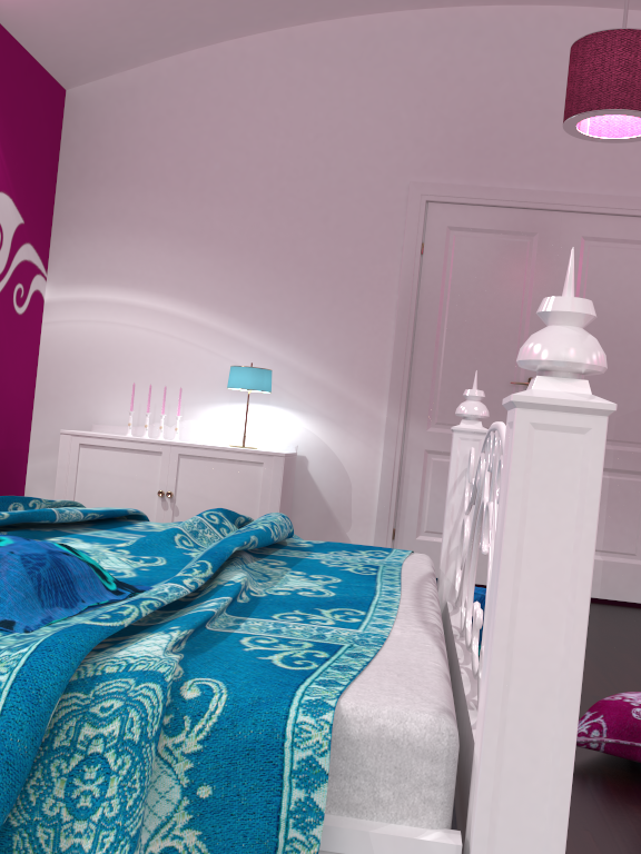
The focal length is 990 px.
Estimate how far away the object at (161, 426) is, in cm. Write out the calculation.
Edges: (163, 387), (163, 439)
Physical size: about 26.8 cm
Apparent size = 439 - 387 = 52 px
Distance = focal length * physical size / apparent size = 990 * 26.8 / 52 = 510.2 cm
